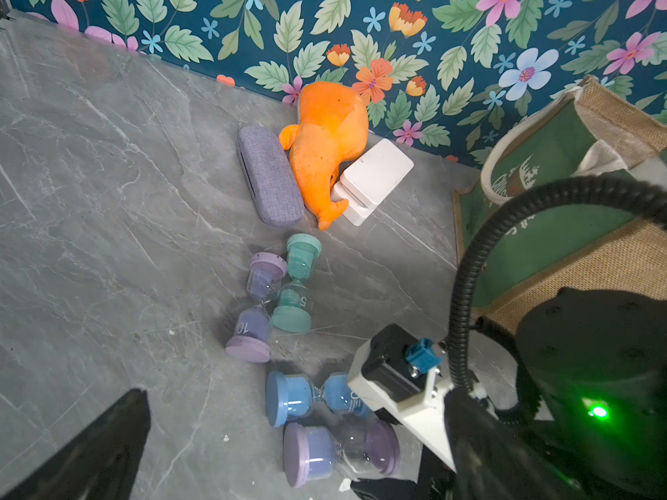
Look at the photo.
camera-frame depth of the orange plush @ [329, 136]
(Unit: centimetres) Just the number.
42.4
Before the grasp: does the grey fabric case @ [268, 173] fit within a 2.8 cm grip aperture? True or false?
false
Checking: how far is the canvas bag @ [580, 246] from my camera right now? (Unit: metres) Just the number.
0.321
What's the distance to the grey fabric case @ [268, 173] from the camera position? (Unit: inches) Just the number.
15.4
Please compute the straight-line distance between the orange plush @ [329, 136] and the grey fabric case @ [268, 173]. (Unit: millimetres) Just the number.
104
